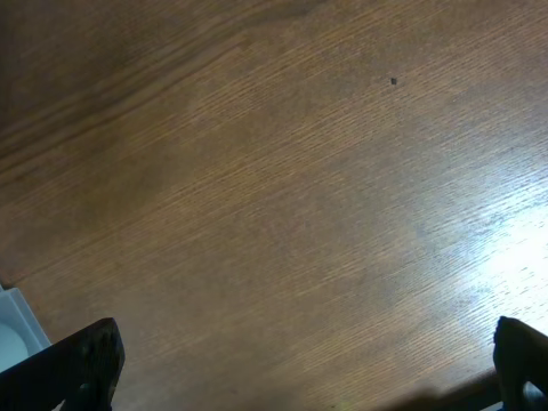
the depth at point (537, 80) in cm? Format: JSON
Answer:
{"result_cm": 24.7}
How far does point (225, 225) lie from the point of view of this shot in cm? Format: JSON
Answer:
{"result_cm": 28.5}
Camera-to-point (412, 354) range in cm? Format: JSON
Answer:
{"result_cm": 28.9}
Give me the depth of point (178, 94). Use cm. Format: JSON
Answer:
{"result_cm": 27.1}
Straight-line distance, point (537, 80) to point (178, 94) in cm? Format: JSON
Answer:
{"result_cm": 25.6}
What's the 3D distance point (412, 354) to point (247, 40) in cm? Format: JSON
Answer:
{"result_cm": 27.1}
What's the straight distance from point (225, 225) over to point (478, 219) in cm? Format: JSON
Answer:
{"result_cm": 19.1}
